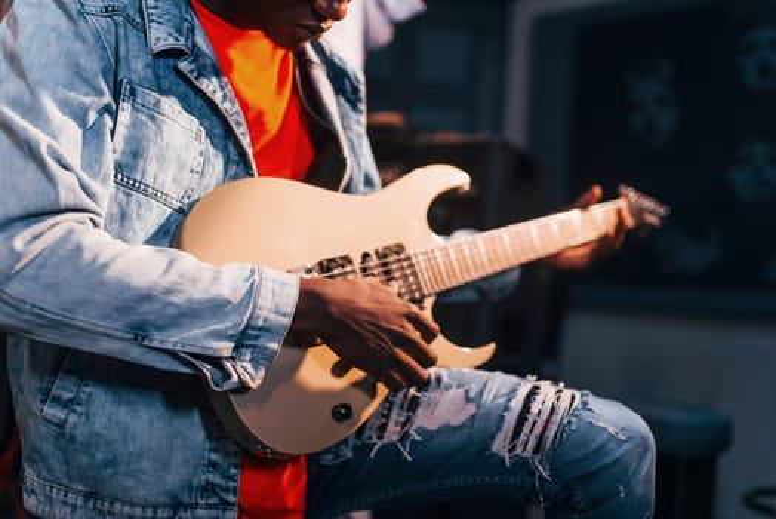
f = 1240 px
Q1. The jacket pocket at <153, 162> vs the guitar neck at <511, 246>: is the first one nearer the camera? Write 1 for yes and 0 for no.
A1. 1

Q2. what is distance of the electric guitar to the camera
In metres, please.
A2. 1.54 m.

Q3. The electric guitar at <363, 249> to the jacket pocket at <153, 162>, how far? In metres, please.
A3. 0.28 m.

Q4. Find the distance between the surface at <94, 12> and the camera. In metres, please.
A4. 1.42 m.

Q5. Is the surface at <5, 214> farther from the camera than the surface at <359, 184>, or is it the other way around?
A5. The surface at <359, 184>.

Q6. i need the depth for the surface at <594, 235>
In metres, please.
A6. 1.86 m.

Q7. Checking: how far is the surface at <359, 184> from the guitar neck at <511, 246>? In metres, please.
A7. 0.24 m.

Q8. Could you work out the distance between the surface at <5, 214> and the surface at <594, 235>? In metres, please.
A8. 0.90 m.

